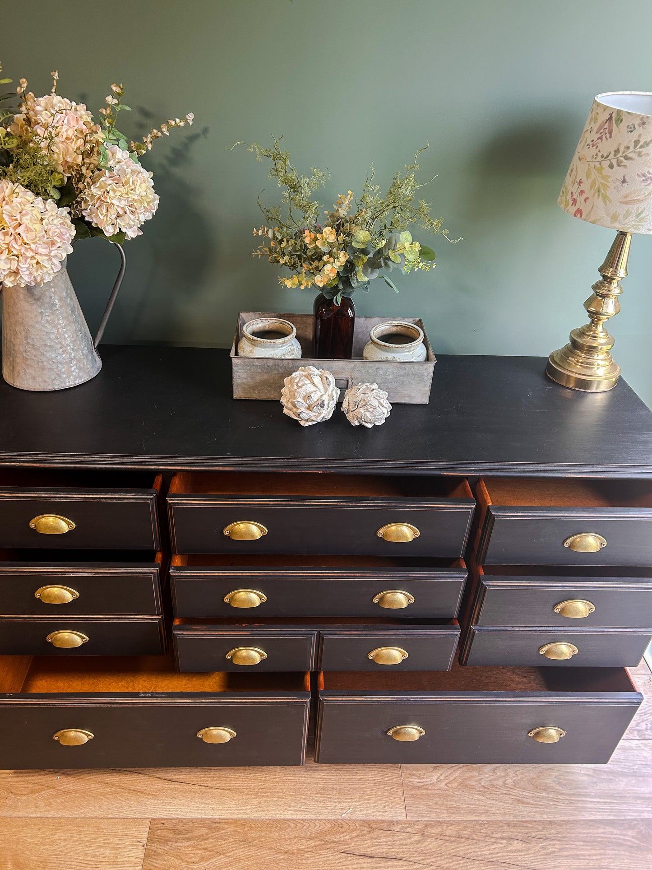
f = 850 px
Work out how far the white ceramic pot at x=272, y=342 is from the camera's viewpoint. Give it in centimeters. 169.1 cm
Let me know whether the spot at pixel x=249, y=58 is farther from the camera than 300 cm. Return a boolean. False
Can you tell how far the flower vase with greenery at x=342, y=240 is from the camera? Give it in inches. 63.1 in
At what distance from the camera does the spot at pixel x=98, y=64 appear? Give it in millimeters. 1708 mm
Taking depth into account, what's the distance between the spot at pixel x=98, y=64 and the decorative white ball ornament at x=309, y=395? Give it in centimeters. 79.4 cm
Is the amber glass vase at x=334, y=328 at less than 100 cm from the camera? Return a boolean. False
